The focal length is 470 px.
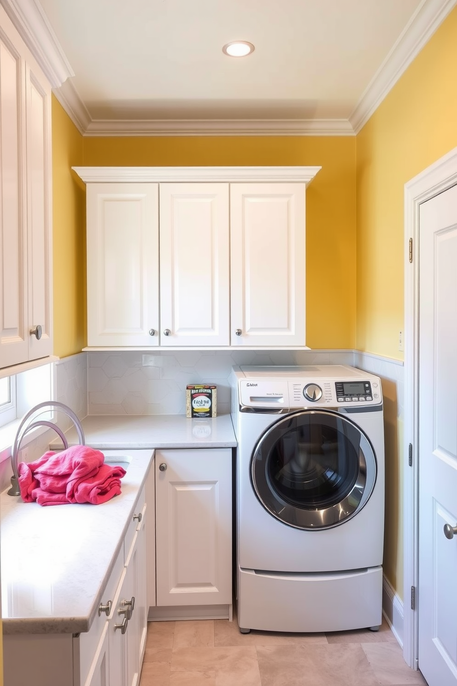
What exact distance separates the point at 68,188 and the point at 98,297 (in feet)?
1.92

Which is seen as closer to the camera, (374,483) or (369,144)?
(374,483)

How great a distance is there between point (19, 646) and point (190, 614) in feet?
4.88

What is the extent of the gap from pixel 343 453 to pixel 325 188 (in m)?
1.57

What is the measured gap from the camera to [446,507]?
1.70m

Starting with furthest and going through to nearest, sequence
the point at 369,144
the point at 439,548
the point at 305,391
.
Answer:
1. the point at 369,144
2. the point at 305,391
3. the point at 439,548

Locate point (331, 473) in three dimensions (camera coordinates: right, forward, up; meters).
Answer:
(0.47, 2.14, -0.60)

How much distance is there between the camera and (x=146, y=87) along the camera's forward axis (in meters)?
2.29

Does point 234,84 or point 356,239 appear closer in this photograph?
point 234,84

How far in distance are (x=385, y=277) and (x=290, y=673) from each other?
1.83 meters

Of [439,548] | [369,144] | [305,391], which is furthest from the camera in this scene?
[369,144]

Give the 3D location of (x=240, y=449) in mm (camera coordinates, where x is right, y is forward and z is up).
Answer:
(53, 2119, -483)

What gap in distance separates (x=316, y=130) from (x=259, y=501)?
209 cm

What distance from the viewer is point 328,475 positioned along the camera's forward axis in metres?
2.14

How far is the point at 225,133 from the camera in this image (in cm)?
272

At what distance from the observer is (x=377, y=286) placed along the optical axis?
244 centimetres

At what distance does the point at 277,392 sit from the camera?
2.10m

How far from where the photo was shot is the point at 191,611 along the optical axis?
2291 millimetres

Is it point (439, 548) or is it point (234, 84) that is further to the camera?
point (234, 84)

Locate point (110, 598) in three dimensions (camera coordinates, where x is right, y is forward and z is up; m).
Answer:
(-0.32, 1.28, -0.70)

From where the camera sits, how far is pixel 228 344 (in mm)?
2451

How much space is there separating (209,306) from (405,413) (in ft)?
3.56

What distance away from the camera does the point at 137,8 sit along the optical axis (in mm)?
1696
